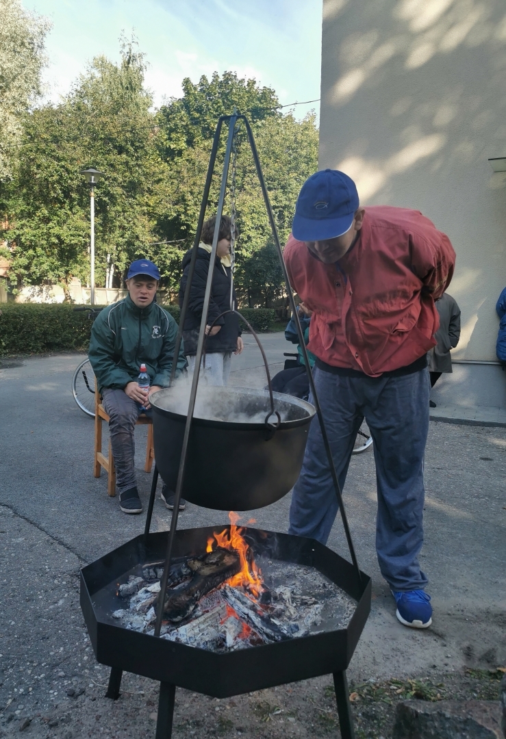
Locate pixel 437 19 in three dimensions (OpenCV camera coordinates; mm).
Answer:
(2402, -4550, 6926)

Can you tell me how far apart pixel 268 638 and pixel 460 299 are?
247 inches

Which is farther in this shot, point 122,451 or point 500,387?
point 500,387

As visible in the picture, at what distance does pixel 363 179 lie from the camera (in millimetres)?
7570

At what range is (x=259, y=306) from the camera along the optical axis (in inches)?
1068

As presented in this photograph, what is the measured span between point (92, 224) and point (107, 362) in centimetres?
1186

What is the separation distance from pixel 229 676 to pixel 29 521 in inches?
98.8

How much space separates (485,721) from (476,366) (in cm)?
607

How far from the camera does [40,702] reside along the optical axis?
76.2 inches

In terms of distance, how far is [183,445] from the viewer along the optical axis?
1.63 metres

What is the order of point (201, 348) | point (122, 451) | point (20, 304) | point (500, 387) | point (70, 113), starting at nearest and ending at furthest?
point (201, 348)
point (122, 451)
point (500, 387)
point (20, 304)
point (70, 113)

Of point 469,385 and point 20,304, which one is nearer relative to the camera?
point 469,385

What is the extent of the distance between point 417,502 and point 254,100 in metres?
35.6

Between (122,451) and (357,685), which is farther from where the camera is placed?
(122,451)

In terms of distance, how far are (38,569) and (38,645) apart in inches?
27.9

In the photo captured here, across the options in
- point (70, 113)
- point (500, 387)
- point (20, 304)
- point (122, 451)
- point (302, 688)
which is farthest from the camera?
point (70, 113)

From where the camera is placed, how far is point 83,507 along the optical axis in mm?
3814

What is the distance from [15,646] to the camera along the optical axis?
2.25 m

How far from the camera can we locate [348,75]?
293 inches

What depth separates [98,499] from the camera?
3986 mm

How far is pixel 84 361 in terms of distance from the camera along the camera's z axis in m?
6.85

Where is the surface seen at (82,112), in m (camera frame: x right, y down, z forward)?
(-6.68, -10.07, 20.88)

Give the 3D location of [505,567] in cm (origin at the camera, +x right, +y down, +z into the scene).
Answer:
(143, 112, 302)
